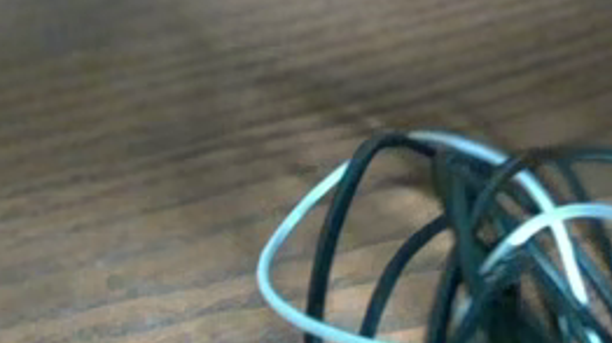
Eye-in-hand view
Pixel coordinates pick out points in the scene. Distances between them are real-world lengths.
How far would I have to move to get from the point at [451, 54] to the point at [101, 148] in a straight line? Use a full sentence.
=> As the crow flies, the point at [451, 54] to the point at [101, 148] is 13.0 cm.
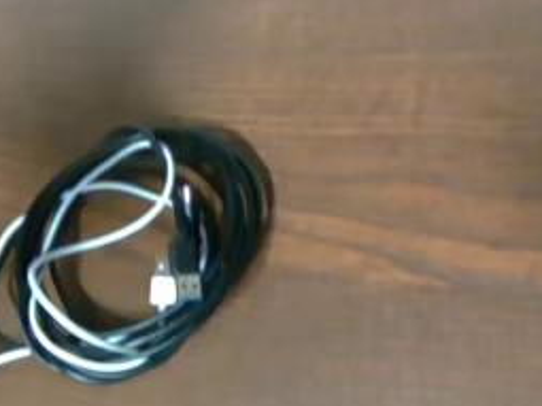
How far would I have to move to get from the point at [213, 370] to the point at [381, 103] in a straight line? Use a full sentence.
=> As the crow flies, the point at [213, 370] to the point at [381, 103] is 16.5 cm.
